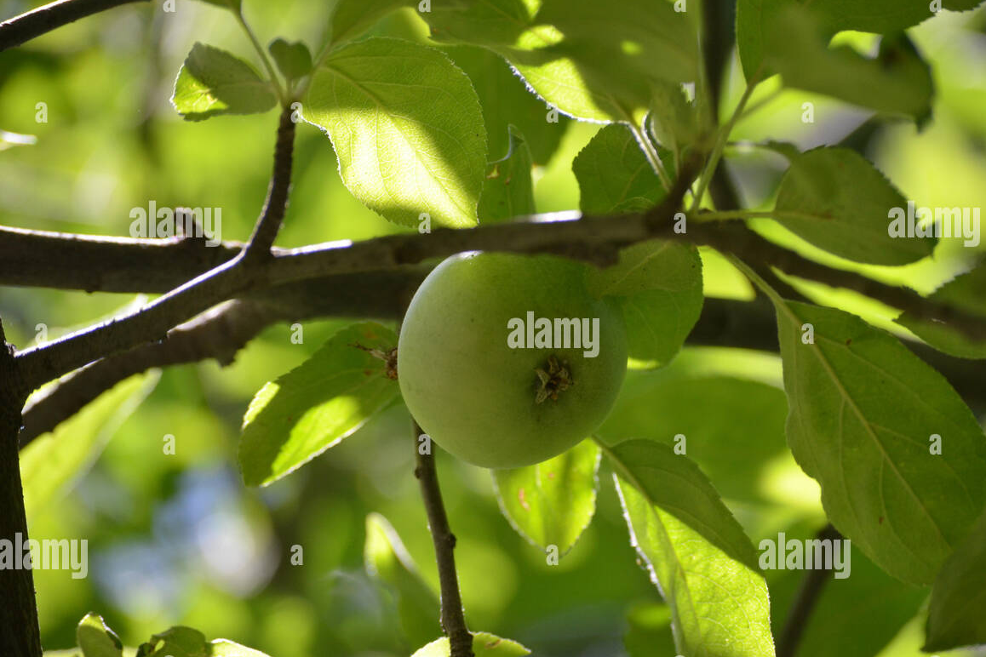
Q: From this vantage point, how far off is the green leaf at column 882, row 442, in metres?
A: Maybe 0.380 metres.
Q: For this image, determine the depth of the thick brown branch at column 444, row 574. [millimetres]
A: Somewhere near 386 millimetres.
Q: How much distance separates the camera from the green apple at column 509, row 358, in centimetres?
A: I'd estimate 36.6 centimetres.
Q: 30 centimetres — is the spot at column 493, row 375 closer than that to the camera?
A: Nope
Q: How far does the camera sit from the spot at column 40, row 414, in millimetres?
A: Looks like 435 millimetres.
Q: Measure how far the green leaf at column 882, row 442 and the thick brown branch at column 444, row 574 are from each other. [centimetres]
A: My estimate is 11.9 centimetres.
